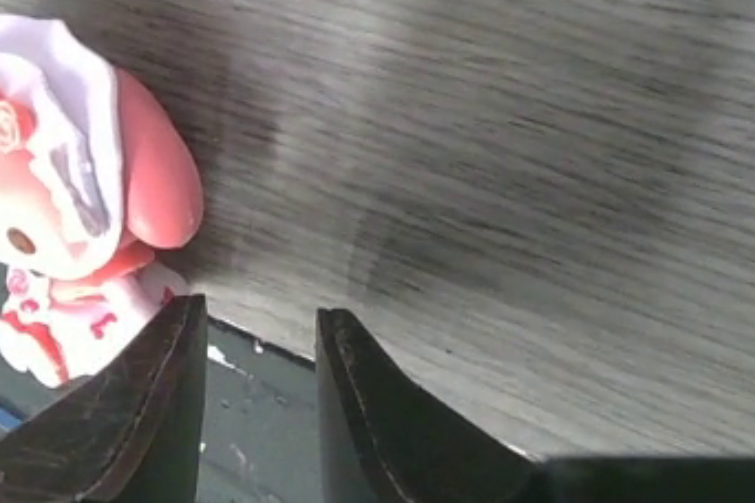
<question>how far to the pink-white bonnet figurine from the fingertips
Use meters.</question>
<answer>0.047</answer>
